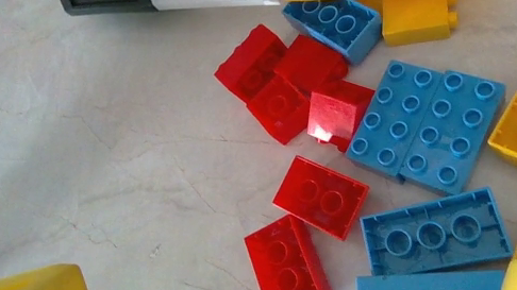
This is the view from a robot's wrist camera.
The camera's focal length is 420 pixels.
Between the blue brick at (345, 24) and the image centre, which has the larger pixel x-coordinate, the centre or the object?
Options: the centre | the object
the object
Would a line sliding down from the top of the photo reach the blue brick at (345, 24) before the red lego at (285, 260)?
Options: yes | no
yes
